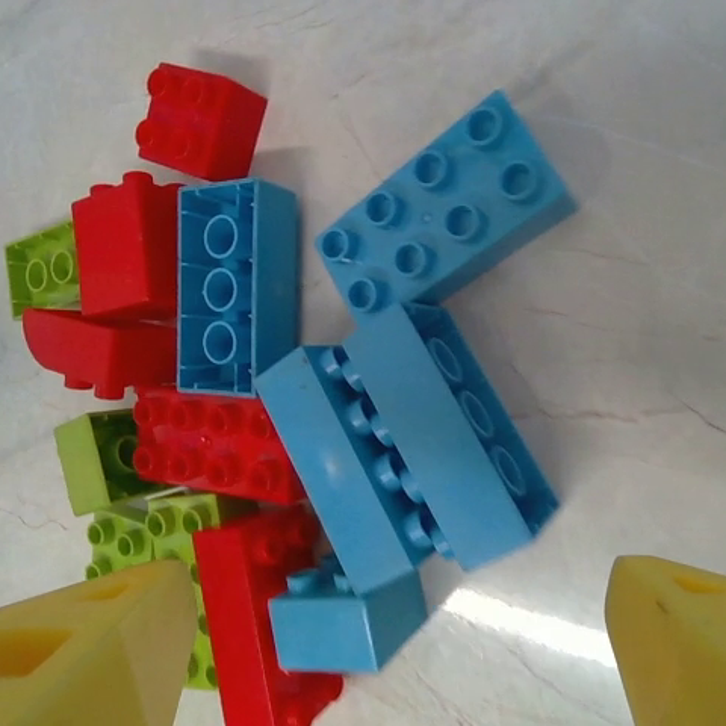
**Question:** Fingertips to the light blue brick seen at (239, 226): how far? In inches, please. Digits only.
**Answer:** 5

**Question:** In the approach direction, what's the distance between the fingertips and the red block seen at (200, 129)? In inches, please. Digits only.
**Answer:** 5

**Question:** What distance is the green brick seen at (96, 442) from the camera at? In inches, please. Digits only.
**Answer:** 8

**Question:** Check the wrist cam and decide if the hand goes up or down to aim at the red block seen at (200, 129).
**Answer:** up

**Question:** What's the left-right separation from the fingertips to the green brick seen at (96, 442)? In inches, please.
**Answer:** left 4

